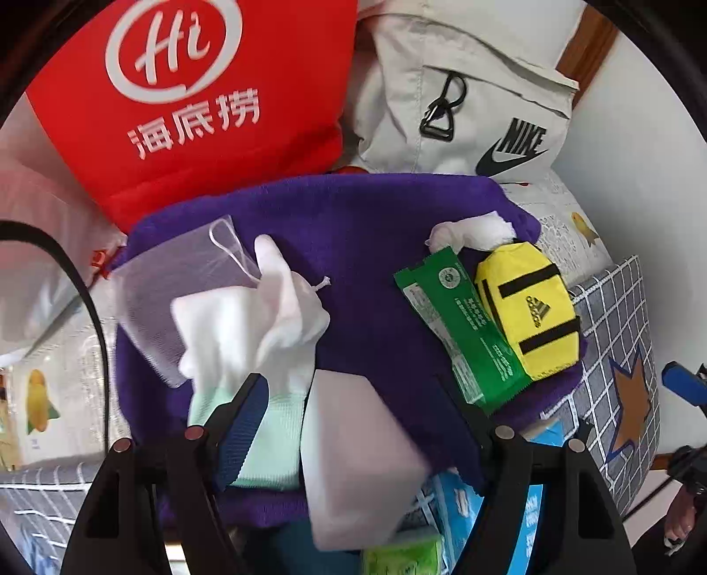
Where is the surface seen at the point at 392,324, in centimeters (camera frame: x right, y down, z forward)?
(3.0, 1.2, 18.7)

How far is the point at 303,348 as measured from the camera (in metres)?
0.15

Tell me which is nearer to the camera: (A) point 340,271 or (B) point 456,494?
(B) point 456,494

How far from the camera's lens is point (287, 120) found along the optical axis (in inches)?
6.18

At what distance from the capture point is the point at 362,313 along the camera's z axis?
0.614 ft

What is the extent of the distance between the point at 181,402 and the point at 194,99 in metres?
0.19

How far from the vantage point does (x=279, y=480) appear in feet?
0.41

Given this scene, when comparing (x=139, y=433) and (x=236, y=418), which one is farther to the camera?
(x=139, y=433)

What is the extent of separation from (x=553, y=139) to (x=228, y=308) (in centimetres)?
39.0

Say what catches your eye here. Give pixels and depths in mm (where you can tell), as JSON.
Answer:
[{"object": "green packet", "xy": [464, 327], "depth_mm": 184}, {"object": "mesh pouch", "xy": [177, 283]}, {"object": "white sponge block", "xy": [358, 460]}, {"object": "purple towel", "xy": [354, 229], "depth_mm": 206}, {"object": "white wad", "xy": [473, 229], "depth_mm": 207}, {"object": "white plastic bag", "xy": [29, 250]}]

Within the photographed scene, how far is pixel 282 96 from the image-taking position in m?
0.14

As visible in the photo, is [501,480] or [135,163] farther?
[135,163]

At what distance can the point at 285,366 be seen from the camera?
0.14m

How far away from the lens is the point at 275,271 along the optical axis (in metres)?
0.16

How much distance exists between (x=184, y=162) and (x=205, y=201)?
0.123ft

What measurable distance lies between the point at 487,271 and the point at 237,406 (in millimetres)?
194

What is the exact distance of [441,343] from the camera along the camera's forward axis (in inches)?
7.33

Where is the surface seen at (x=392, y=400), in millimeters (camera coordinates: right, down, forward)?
(29, 61, 168)
